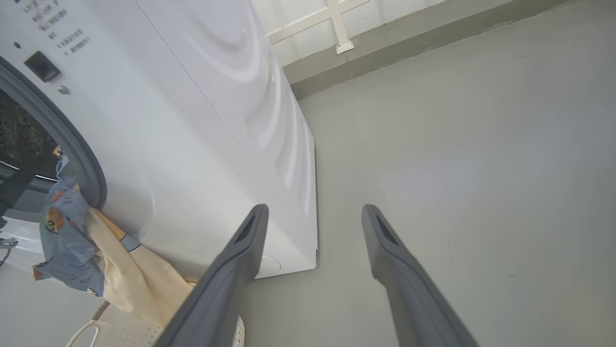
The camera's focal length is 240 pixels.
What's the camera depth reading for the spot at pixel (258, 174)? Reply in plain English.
Estimated at 29.7cm.

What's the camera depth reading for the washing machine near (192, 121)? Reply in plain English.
Estimated at 20.8cm.

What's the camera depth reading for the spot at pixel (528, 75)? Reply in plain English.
Estimated at 53.4cm.

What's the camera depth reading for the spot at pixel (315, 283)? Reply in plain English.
Estimated at 41.6cm.

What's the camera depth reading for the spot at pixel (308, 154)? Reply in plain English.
Estimated at 56.2cm.

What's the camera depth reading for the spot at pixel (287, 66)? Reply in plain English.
Estimated at 94.7cm.

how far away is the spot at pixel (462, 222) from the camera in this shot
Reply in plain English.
38.6cm from the camera.

